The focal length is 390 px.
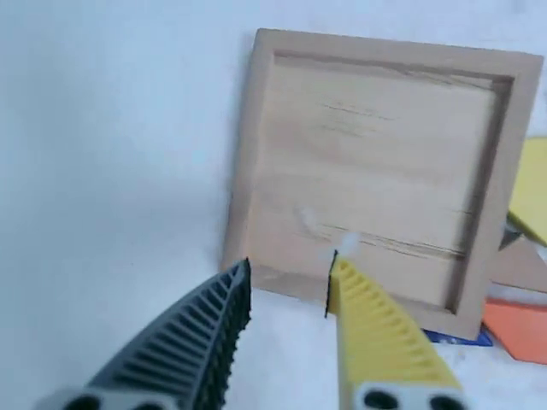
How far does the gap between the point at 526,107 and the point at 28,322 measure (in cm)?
27.7

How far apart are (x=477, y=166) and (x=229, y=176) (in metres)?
0.116

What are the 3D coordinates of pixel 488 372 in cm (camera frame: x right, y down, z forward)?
(10.3, 8.0, 18.4)

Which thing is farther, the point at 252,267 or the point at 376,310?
the point at 252,267

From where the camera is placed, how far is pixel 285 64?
189 millimetres

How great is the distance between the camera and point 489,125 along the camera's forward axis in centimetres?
16.4

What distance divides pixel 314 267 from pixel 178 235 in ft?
0.243

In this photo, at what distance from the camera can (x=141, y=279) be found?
8.34 inches

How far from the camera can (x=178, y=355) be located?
3.40 inches

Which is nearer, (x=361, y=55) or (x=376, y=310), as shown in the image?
(x=376, y=310)

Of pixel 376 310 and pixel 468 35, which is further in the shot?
pixel 468 35

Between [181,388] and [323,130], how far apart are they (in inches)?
5.49

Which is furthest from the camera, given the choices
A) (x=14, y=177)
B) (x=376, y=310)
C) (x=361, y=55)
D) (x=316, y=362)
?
(x=14, y=177)

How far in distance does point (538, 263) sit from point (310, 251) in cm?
10.1

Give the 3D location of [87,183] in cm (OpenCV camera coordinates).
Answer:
(-10.2, -1.2, 21.3)

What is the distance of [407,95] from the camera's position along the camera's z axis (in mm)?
177

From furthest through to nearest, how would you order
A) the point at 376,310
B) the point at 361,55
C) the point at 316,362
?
the point at 316,362 → the point at 361,55 → the point at 376,310

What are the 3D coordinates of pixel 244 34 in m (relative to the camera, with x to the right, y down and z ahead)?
(-0.014, -0.085, 0.193)

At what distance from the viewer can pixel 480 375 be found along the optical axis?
185mm

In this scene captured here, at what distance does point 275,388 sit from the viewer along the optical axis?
204mm

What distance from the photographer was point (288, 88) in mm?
190

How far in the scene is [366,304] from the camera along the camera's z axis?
108mm

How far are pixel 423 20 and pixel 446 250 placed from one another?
0.106 meters
